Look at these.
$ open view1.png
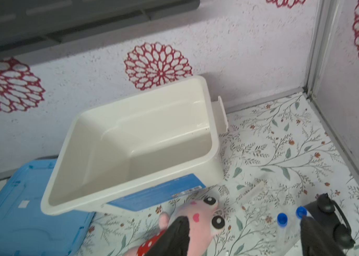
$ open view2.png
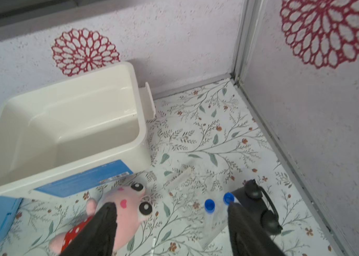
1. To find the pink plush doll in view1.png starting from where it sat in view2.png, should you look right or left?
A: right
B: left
A
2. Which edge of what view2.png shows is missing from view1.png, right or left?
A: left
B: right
B
